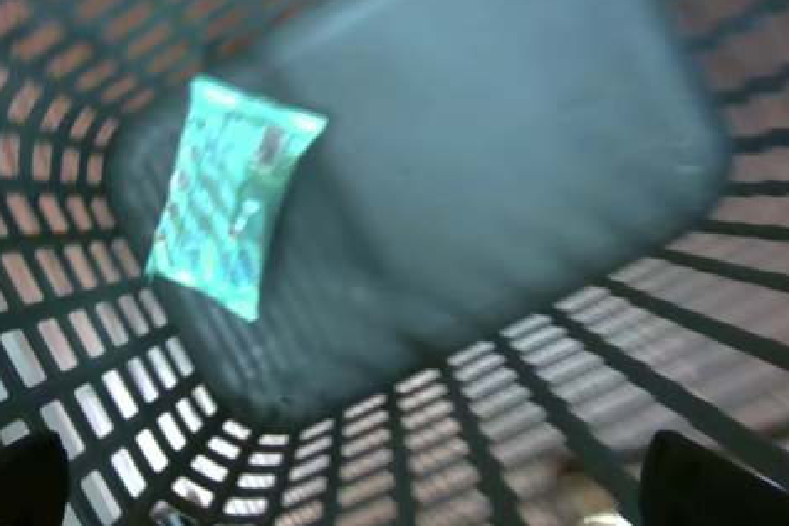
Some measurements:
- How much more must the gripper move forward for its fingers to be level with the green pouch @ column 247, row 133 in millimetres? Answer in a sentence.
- Counting only the direction the gripper points, the green pouch is ahead of the jaw tips by 270 mm.
